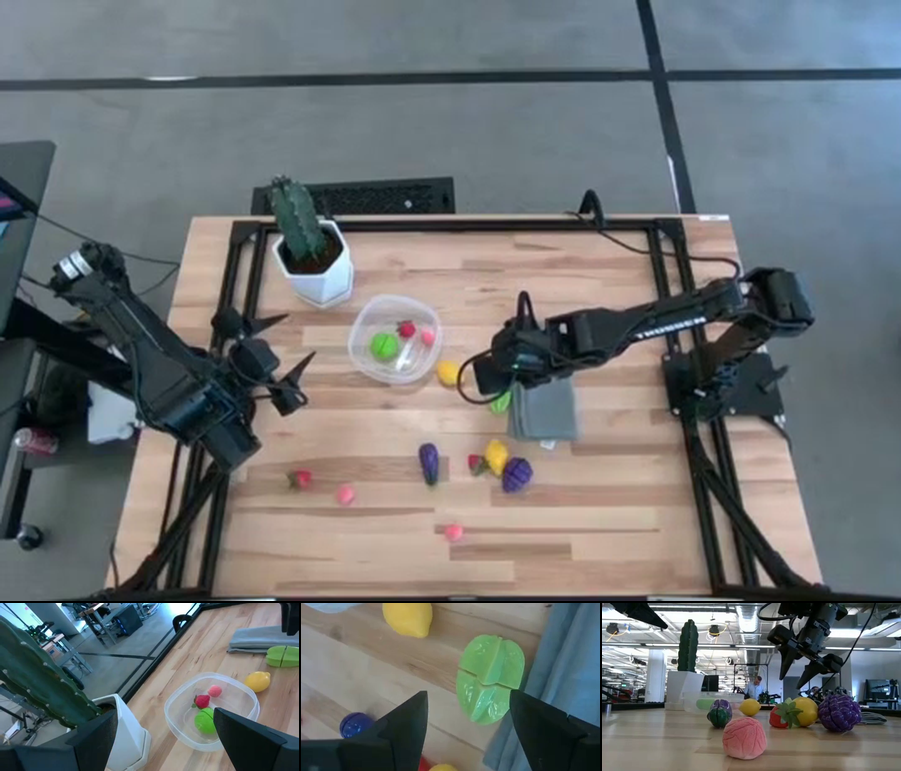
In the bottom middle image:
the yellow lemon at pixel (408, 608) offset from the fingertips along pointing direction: 8 centimeters
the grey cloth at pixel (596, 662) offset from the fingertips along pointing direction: 3 centimeters
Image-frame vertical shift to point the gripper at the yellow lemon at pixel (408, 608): Up
